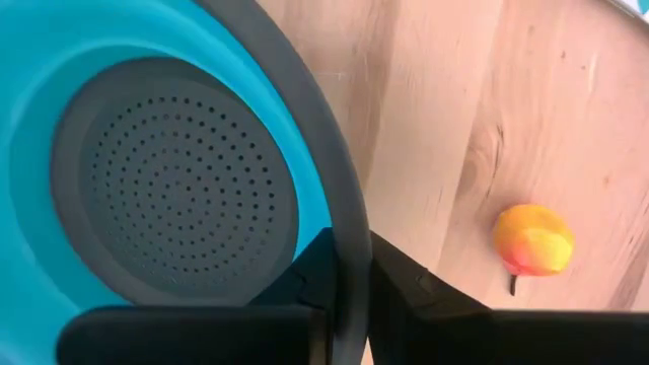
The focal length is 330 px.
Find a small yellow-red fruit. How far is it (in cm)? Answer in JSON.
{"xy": [532, 240], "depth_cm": 13.5}
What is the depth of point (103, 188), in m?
0.165
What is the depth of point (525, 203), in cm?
15.4
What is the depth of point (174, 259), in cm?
16.7
